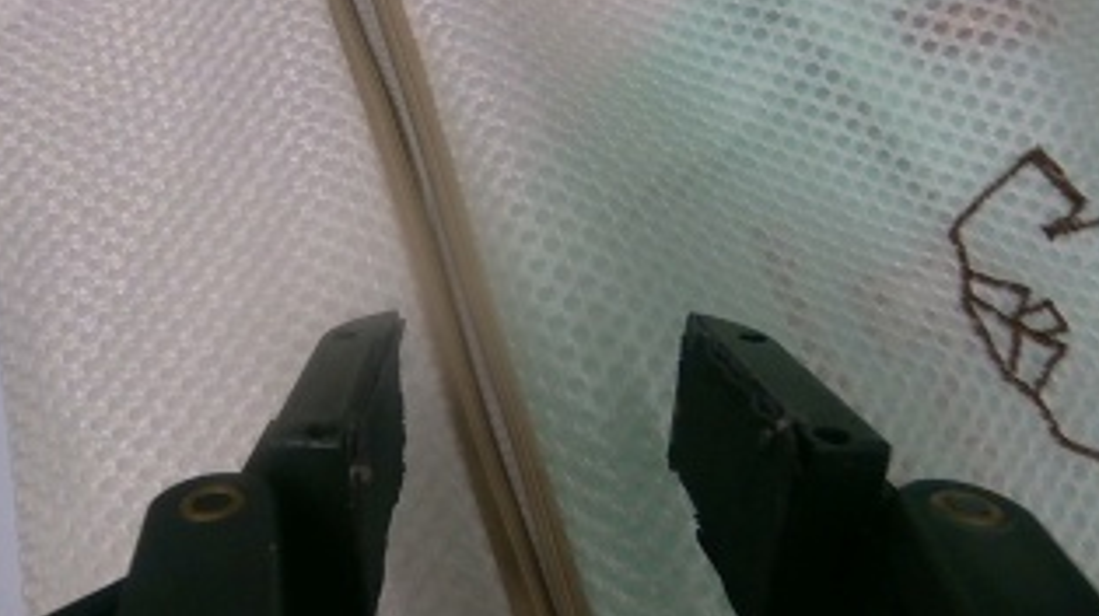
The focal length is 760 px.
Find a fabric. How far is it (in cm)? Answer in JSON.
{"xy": [194, 236], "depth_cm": 14.7}
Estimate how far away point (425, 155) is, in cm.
15.0
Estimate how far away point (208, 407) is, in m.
0.12
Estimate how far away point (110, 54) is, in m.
0.16
